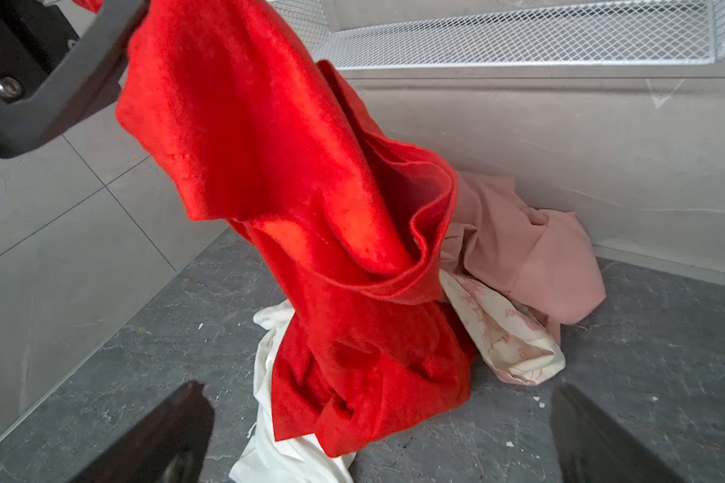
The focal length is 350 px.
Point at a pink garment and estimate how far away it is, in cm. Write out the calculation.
Position in the image: (527, 249)
Edge pixels: (492, 287), (551, 210)
Size in the image = sqrt((551 - 492)^2 + (287 - 210)^2) = 97 px
True size: about 11.9 cm
Distance from the camera = focal length * true size / size in the image = 350 * 11.9 / 97 = 42.9 cm
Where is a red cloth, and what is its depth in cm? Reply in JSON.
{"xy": [253, 124], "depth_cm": 13.5}
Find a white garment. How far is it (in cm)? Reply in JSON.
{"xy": [284, 474], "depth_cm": 35.6}
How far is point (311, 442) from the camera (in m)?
0.38
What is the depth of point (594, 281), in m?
0.40
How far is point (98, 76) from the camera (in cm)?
13.1
